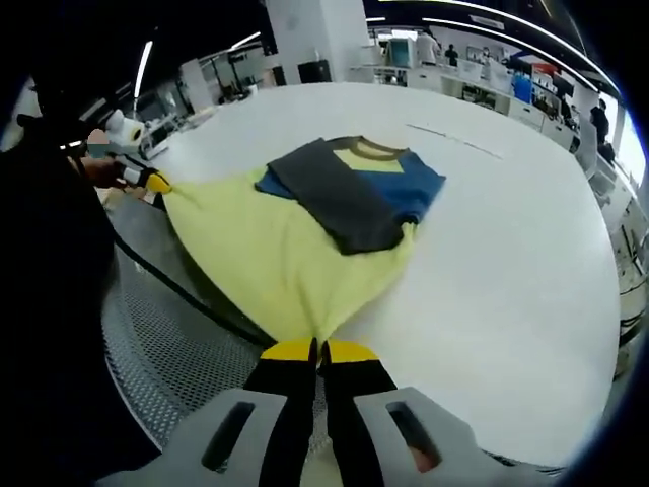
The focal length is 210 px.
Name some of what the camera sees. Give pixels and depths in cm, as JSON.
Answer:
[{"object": "shirt", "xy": [295, 254], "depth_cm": 24.4}]

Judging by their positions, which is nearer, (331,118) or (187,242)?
(187,242)

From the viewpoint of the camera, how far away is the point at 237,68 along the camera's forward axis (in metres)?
4.140

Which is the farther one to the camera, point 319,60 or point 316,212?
point 319,60

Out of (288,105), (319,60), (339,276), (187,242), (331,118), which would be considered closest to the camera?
(339,276)

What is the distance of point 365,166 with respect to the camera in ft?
1.225

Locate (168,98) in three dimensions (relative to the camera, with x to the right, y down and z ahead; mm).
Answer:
(-4243, -4088, 3824)

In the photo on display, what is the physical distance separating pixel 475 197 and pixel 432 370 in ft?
0.959

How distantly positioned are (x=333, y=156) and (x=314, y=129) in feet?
0.809

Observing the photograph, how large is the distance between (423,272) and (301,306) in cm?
14.9

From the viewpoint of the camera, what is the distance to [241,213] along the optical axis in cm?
29.8

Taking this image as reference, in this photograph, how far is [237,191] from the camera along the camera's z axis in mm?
348

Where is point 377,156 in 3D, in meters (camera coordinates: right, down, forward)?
(0.115, -0.176, 0.395)

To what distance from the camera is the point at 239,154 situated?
0.545 metres

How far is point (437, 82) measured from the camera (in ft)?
4.985

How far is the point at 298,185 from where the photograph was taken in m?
0.348

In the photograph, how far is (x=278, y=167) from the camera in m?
0.389

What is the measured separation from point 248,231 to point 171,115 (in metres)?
6.081
